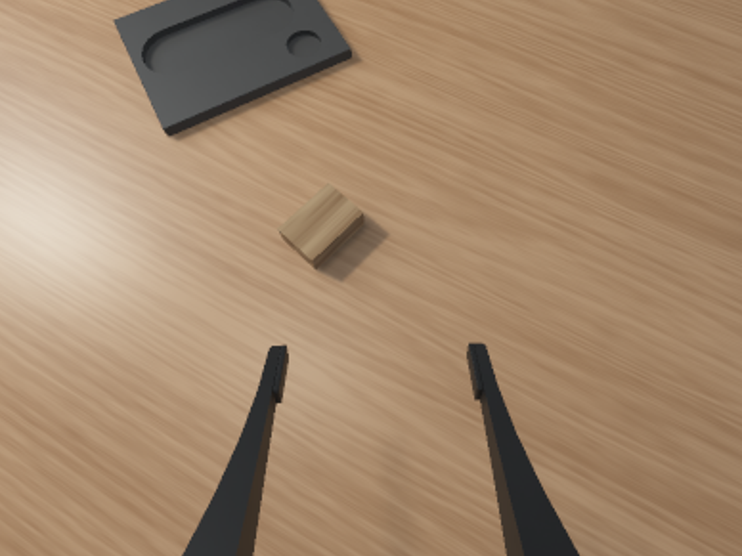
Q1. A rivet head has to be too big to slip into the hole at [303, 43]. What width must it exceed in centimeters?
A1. approximately 3 cm

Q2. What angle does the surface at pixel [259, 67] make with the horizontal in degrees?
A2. approximately 0 deg

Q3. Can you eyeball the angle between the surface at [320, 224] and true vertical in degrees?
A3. approximately 90 deg

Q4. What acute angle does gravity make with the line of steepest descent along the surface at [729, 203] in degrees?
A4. approximately 90 deg

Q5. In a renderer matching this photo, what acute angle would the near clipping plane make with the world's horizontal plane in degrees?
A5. approximately 18 deg

